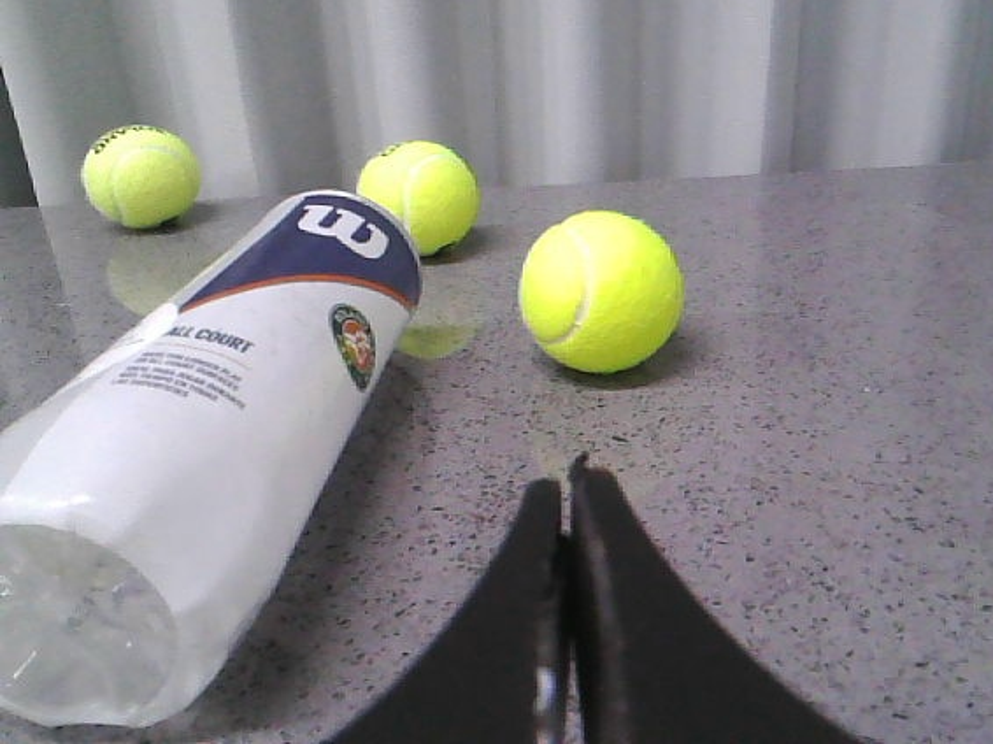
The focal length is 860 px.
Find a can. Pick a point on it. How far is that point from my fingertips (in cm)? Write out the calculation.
Where the fingertips would meet: at (573, 538), depth ≈ 11.7 cm
Can: at (195, 464), depth ≈ 19.3 cm
Ahead = object depth − fingertip depth = 19.3 − 11.7 = 7.6 cm
Right of the fingertips ≈ -8.4 cm
Down from the fingertips ≈ 0.4 cm
Straight-line distance = √(ahead² + right² + down²) = √(7.6² + (-8.4)² + 0.4²) = 11.3 cm
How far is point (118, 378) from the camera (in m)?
0.207
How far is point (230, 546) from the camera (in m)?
0.191
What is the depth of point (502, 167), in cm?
66.2
